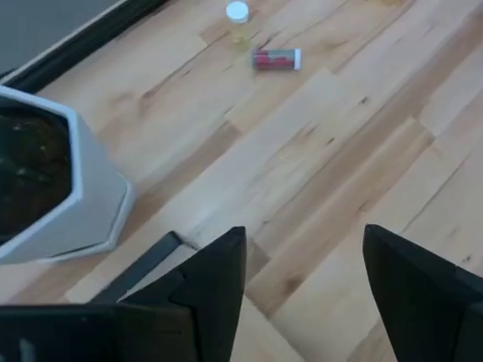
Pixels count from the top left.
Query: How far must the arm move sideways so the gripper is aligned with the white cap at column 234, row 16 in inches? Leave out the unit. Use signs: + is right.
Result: -2.3
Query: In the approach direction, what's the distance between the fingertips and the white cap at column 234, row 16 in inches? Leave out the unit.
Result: 13.2
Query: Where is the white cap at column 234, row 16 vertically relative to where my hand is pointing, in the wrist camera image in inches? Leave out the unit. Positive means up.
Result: 4.4
